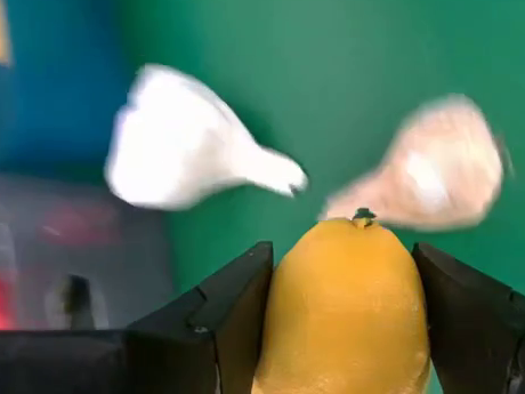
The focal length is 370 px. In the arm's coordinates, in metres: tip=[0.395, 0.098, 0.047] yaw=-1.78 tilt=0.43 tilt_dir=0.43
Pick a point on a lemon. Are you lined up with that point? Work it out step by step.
Lemon: at (342, 308)
Spot straight below the gripper: (346, 256)
Gap right in the picture ≈ 0.005 m
Gap up in the picture ≈ -0.005 m
Picture right, in the arm's axes = (cos(yaw), sin(yaw)) = (cos(-1.78), sin(-1.78)) = (-0.208, -0.978)
Picture up, in the arm's axes = (-sin(yaw), cos(yaw)) = (0.978, -0.208)
Move = gap right × picture right + gap up × picture up = 0.005 × (-0.208, -0.978) + (-0.005) × (0.978, -0.208) = (-0.006, -0.004) m
New position = tip + move = (0.395, 0.098) + (-0.006, -0.004) = (0.389, 0.094) m
Length of the move = √((-0.006)² + (-0.004)²) = 0.007 m
Lined up (within 0.02 m)? 0.007 < 0.02, so yes
